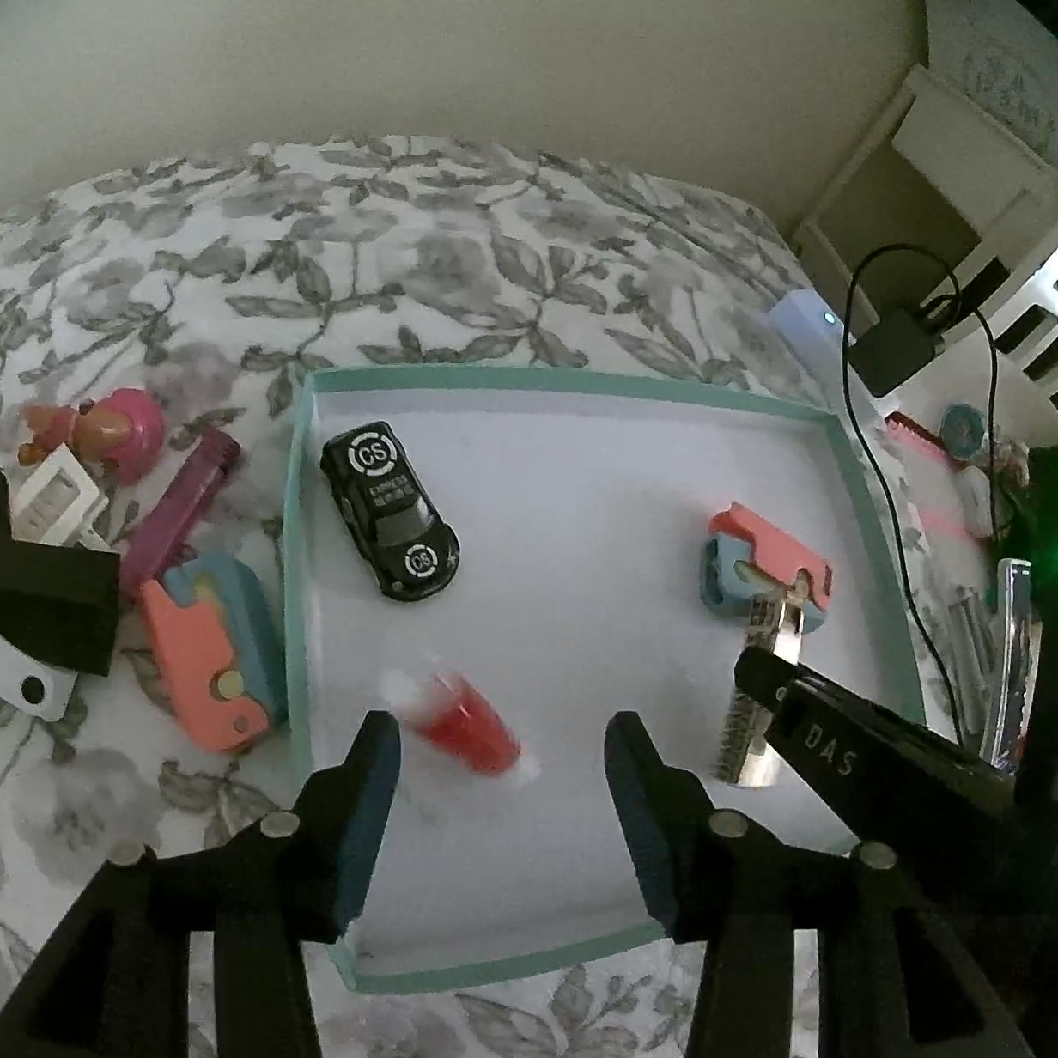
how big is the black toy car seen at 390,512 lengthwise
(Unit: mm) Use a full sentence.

The longest side of the black toy car seen at 390,512 is approximately 69 mm.

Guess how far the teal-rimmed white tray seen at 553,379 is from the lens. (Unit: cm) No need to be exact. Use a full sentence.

The camera is separated from the teal-rimmed white tray seen at 553,379 by 22 cm.

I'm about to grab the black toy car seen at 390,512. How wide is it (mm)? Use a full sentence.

Measured across, the black toy car seen at 390,512 comes to 32 mm.

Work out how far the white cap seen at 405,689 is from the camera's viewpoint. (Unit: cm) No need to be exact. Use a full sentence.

The estimated depth of the white cap seen at 405,689 from the camera is 19 cm.

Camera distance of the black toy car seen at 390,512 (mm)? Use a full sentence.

The distance from the camera to the black toy car seen at 390,512 is 179 mm.

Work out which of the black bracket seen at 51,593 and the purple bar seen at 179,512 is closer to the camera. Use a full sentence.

Looking at the black bracket seen at 51,593 and the purple bar seen at 179,512, the camera sits closer to the black bracket.

